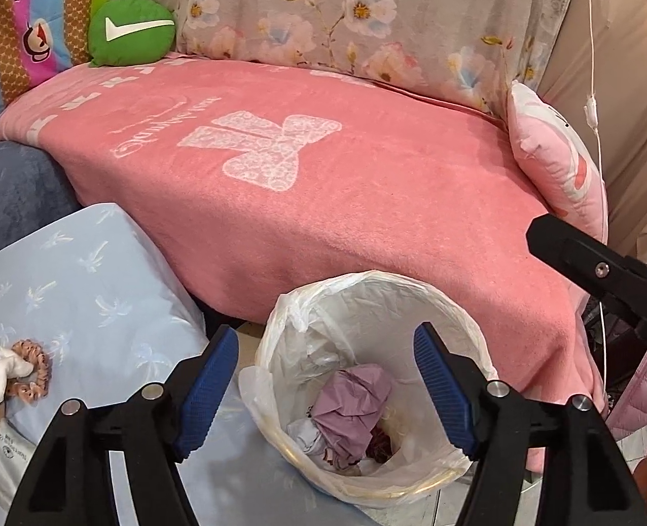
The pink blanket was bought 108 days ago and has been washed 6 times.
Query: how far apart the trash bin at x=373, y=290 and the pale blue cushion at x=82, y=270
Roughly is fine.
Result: 368 millimetres
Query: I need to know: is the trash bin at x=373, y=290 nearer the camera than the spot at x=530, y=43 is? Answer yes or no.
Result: yes
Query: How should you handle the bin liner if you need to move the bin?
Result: Grip the rim gently together with the liner so the thin plastic doesn't tear or slip inside.
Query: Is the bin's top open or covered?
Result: The bin's top is open.
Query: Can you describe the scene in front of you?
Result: A lined bin stands between a pale blue padded surface and a larger surface covered with a pink blanket decorated with a bow. Cushions sit at both ends of the pink blanket, and a floral fabric hangs behind it. Your two gripper fingers reach in from the bottom and right of the view.
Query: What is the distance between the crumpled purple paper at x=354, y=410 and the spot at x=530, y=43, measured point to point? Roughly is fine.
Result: 970 millimetres
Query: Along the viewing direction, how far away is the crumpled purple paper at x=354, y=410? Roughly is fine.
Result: 422 millimetres
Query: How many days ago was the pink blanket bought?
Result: 108 days ago
